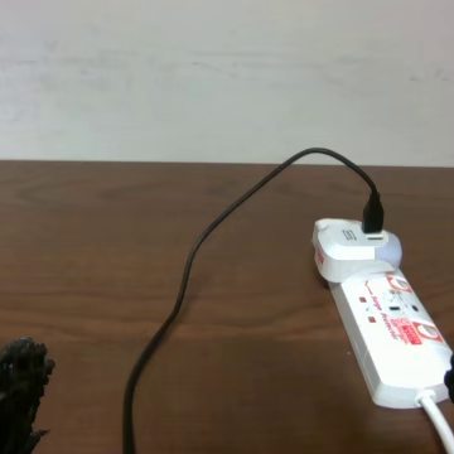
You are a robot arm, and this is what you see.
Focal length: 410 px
From this vantage point, how far off is the narrow white power-strip socket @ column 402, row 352?

27.9 cm

gripper has to go right for the narrow white power-strip socket?

yep

